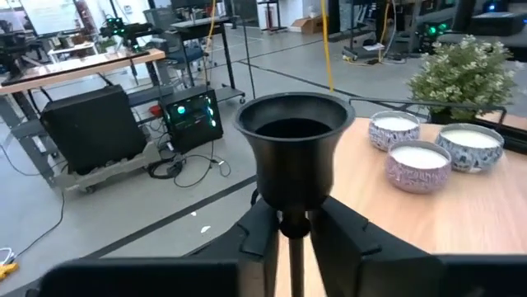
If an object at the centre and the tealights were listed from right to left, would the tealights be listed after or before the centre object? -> Before
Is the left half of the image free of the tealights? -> Yes
